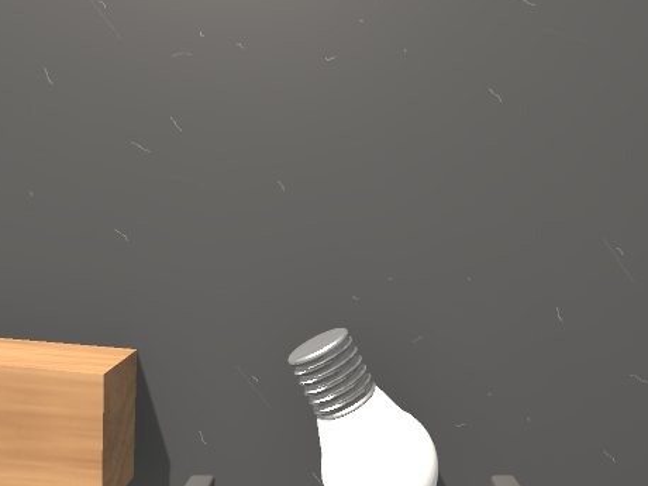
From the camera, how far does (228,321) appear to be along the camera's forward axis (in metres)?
0.224

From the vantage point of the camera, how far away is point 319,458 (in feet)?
0.749

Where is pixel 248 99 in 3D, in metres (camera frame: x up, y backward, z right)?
(0.057, -0.214, -0.030)

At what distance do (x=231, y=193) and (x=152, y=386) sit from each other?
90 millimetres

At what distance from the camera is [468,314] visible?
0.218 metres

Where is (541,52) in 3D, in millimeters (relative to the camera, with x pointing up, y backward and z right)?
(74, -205, 85)

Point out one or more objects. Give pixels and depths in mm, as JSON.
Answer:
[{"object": "block", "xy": [16, 424], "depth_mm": 202}, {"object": "bulb", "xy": [364, 437], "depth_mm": 186}]

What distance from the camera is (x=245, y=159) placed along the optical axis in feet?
0.710

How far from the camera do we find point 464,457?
0.224 meters

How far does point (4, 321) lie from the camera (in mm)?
230

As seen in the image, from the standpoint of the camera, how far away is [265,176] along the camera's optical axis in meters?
0.217

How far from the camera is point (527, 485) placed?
22.4 centimetres
